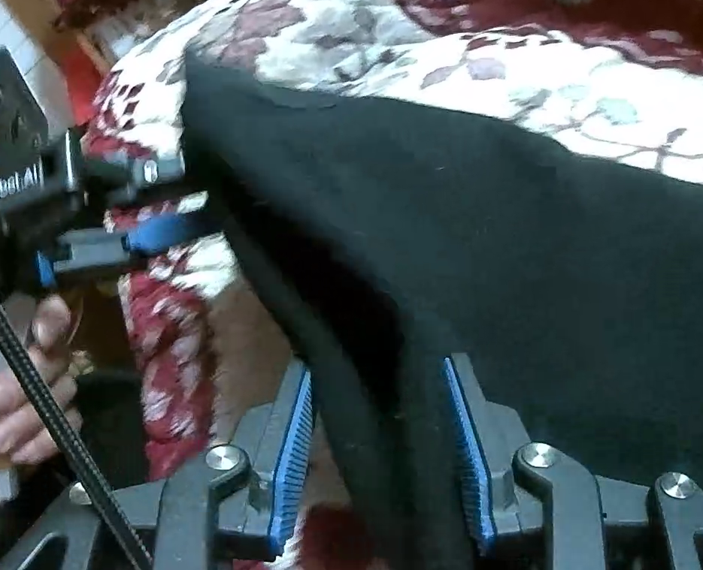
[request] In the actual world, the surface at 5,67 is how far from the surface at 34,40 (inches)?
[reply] 70
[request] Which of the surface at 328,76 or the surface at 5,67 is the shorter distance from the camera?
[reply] surface at 5,67
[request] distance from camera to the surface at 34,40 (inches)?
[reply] 51
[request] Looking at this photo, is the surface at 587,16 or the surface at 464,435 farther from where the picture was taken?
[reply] surface at 587,16
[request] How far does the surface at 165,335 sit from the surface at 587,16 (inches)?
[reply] 15
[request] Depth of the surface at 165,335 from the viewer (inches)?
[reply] 10
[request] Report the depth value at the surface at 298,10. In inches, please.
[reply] 17
